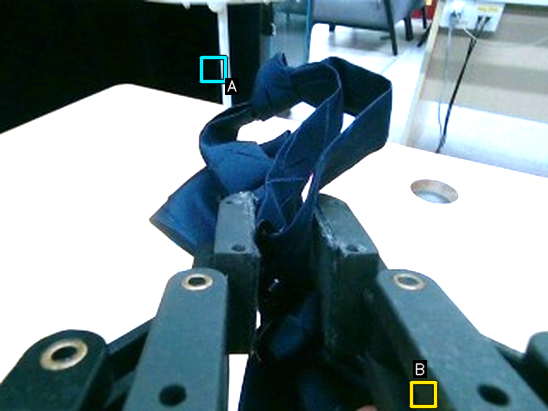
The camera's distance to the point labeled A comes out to 140.5 cm.
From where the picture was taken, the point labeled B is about 5.2 cm away.
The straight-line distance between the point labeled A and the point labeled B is 148.0 cm.
